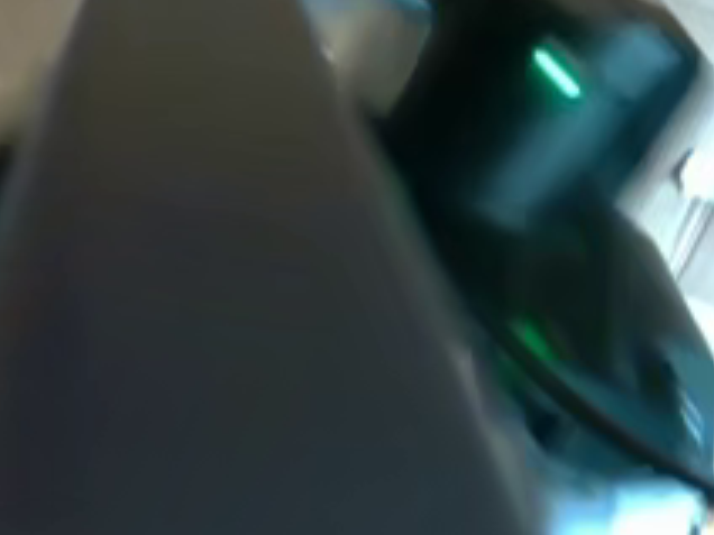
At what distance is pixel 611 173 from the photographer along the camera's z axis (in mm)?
318

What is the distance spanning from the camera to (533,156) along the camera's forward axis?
30.3 cm

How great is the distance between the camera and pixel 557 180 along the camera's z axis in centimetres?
31.1

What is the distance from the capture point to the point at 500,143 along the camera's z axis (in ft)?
0.98

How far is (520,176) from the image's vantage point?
0.30 metres

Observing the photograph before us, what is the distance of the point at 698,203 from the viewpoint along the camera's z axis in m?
1.18

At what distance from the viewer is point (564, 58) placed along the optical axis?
0.29 meters
